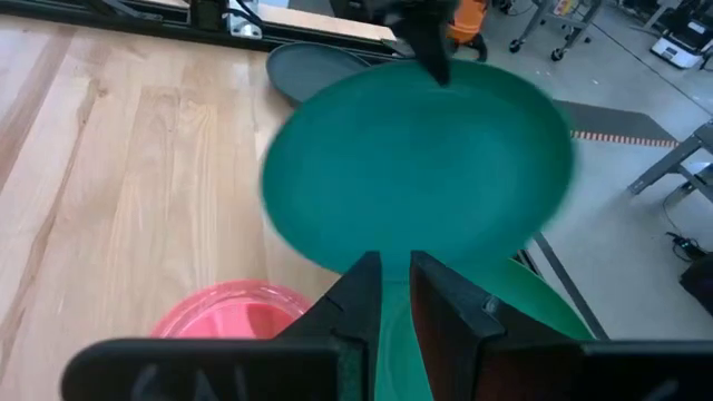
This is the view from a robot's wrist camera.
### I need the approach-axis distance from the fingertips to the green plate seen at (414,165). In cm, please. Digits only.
22.1

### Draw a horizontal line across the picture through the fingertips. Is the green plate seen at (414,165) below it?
no

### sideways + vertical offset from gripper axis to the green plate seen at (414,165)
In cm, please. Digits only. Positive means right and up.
[+4.0, -2.7]

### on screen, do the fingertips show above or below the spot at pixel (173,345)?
above

